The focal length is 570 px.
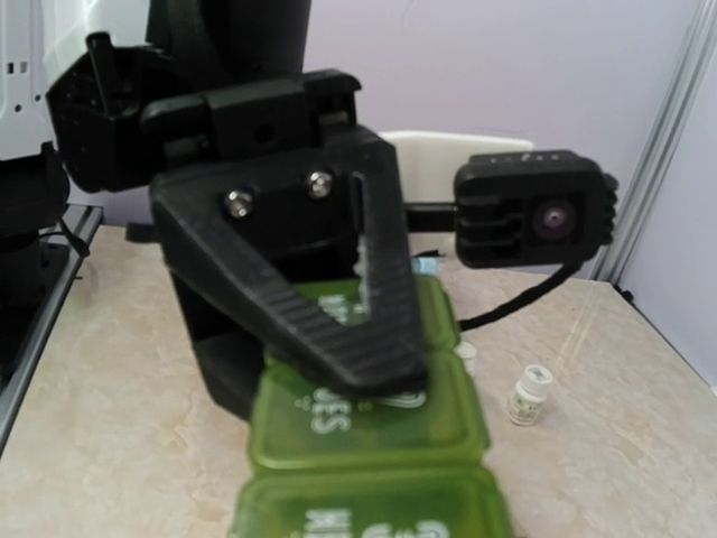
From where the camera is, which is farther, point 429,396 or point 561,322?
point 561,322

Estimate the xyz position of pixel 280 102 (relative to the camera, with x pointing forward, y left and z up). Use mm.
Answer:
(147, 19, 44)

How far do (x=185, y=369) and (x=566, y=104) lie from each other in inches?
23.17

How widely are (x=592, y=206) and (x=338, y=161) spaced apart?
8.7 centimetres

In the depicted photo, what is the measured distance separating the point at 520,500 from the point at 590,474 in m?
0.083

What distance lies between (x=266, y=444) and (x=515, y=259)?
12.1 cm

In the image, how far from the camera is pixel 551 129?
74.1cm

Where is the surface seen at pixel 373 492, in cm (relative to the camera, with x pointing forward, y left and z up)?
(8.3, -0.3, -3.4)

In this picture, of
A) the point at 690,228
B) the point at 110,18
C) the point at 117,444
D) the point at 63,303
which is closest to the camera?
the point at 110,18

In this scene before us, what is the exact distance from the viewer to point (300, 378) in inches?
4.18

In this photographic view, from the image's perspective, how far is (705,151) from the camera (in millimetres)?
698

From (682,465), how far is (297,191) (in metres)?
0.505

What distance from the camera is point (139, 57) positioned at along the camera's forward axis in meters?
0.233

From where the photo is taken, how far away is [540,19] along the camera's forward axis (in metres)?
0.662

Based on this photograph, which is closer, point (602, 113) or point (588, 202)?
point (588, 202)

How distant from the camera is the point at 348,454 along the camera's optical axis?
0.296 ft

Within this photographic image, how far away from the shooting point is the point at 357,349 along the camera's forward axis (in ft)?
0.337

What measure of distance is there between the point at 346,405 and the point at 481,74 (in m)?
0.662

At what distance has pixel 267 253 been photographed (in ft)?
0.475

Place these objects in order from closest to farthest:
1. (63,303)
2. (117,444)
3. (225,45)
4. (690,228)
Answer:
(225,45)
(117,444)
(63,303)
(690,228)

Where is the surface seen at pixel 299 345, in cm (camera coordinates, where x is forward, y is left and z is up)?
(10.5, 1.0, -1.4)

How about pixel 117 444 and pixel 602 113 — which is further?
pixel 602 113

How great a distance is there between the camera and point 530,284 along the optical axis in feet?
2.452
